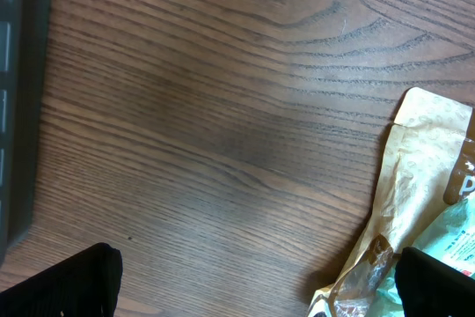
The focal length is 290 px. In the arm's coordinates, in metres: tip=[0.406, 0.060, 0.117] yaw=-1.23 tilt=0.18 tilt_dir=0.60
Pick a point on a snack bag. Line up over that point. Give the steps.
Snack bag: at (457, 154)
Spot straight below the gripper: (260, 158)
Offset right in the picture ≈ 0.131 m
Offset up in the picture ≈ 0.011 m
Picture right, in the arm's axes = (cos(yaw), sin(yaw)) = (cos(-1.23), sin(-1.23)) = (0.334, -0.942)
Picture up, in the arm's axes = (-sin(yaw), cos(yaw)) = (0.942, 0.334)
Move = offset right × picture right + offset up × picture up = 0.131 × (0.334, -0.942) + 0.011 × (0.942, 0.334) = (0.054, -0.120) m
New position = tip + move = (0.406, 0.060) + (0.054, -0.120) = (0.460, -0.060) m
Length of the move = √(0.054² + (-0.120)²) = 0.132 m
Already lined up (within 0.02 m)? 0.132 ≥ 0.02, so no
